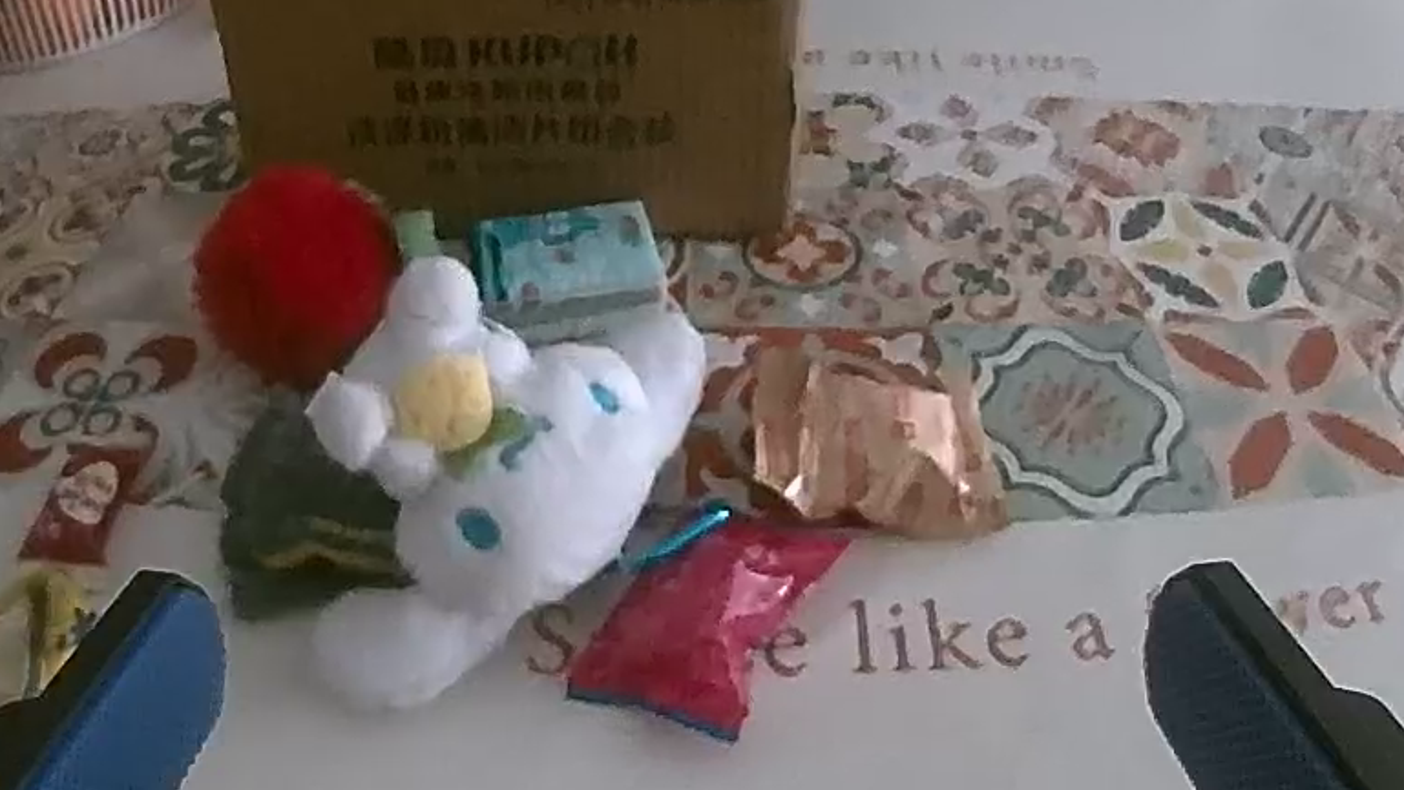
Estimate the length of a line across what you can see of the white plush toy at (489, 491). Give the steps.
True span ≈ 8.9 cm
Edge pixels: (317, 395), (611, 560)
Span in pixels = √((611 − 317)² + (560 − 395)²) = 337 px
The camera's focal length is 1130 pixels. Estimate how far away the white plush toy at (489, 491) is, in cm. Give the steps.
Depth = focal length × true span / span in pixels = 1130 × 8.9 / 337 = 29.8 cm
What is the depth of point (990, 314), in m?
0.434
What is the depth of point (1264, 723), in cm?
8.0
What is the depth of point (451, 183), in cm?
45.8
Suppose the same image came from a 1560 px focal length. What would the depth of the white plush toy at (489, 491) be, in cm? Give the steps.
Depth = focal length × true span / span in pixels = 1560 × 8.9 / 337 = 41.2 cm
